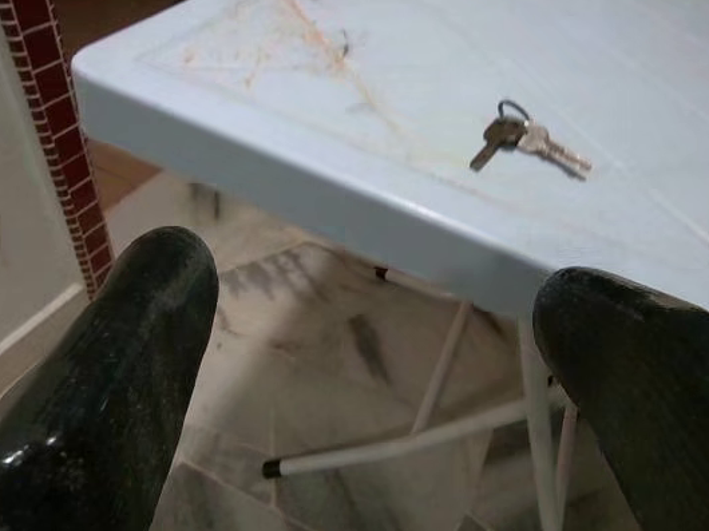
Query: Is the surface at (448, 456) out past 40 cm from the camera? Answer yes or no.
Result: yes
Query: Is the surface at (304, 169) out past 17 cm from the camera? Answer yes or no.
Result: yes
Query: Is the surface at (440, 281) out past 51 cm from the camera? Answer yes or no.
Result: no
Query: Is the surface at (208, 289) out past 4 cm from the camera? Answer yes or no.
Result: yes
